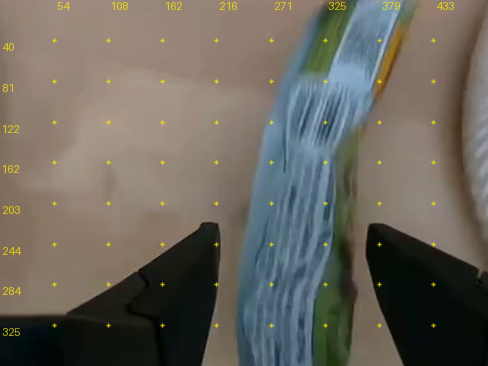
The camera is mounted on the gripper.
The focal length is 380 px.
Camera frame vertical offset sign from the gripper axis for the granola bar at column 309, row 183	up
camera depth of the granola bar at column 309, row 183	10 cm
